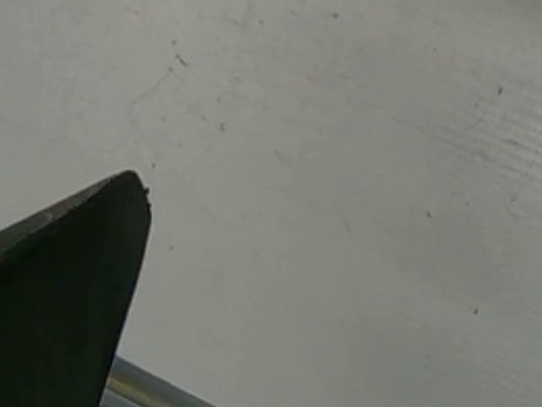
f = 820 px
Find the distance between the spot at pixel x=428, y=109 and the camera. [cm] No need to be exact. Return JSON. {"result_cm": 31}
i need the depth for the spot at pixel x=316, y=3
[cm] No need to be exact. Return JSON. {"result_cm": 31}
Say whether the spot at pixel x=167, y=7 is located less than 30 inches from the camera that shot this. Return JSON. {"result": true}
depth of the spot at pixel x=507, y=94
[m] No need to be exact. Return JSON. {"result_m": 0.29}
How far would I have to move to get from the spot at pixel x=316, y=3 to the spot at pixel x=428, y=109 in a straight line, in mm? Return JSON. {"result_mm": 61}
